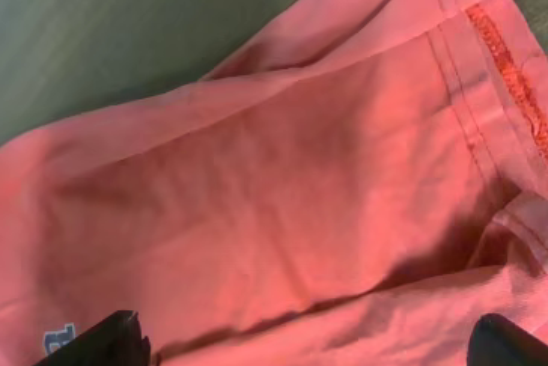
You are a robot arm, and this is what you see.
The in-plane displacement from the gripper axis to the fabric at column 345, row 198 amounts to 1.9 cm right and 4.8 cm down.
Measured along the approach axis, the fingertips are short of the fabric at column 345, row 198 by 14.2 cm.
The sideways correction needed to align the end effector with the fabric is 1.9 cm right.
